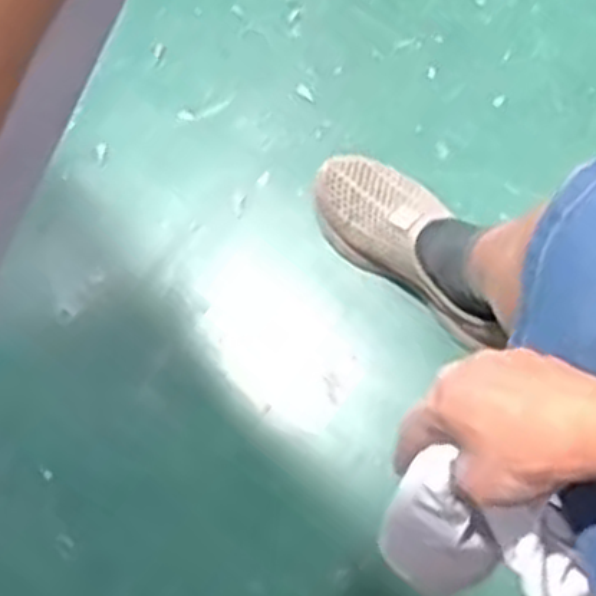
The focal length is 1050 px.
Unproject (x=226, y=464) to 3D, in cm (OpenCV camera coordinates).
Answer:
(-6.7, 15.6, 100.9)

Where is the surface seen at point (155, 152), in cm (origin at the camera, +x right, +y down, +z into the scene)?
(-14.6, -15.0, 109.4)

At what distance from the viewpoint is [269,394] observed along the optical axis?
3.368 ft

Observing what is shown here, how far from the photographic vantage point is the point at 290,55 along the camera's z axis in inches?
43.93

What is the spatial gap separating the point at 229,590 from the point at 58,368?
0.266 metres

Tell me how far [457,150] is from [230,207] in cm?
24.2

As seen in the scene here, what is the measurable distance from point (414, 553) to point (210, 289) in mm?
523

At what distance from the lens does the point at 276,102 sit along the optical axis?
109.9 cm

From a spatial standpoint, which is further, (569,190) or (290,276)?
(290,276)

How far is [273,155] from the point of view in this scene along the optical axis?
3.569ft

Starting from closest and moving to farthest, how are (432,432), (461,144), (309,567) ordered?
(432,432) → (309,567) → (461,144)

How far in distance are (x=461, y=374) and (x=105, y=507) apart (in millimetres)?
562

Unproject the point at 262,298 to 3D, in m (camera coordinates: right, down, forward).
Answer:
(-0.035, 0.000, 1.049)

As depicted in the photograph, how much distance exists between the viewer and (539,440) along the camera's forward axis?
0.480 m

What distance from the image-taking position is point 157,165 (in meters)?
1.088

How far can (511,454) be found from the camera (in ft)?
1.605

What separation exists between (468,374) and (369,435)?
484mm

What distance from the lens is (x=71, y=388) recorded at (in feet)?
3.390

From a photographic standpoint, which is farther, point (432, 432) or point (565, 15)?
point (565, 15)

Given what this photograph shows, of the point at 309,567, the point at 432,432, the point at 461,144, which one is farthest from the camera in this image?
the point at 461,144

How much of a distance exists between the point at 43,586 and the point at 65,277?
28.5 centimetres

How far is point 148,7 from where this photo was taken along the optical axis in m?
1.135
